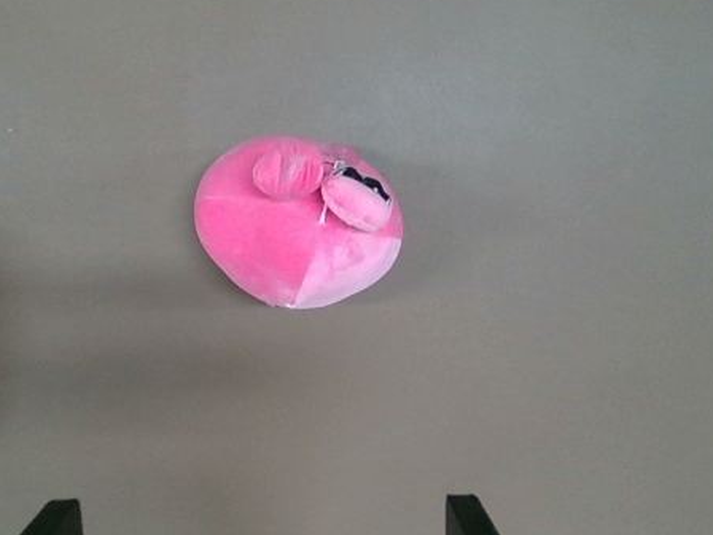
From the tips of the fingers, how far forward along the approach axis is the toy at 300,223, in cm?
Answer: 32.8 cm
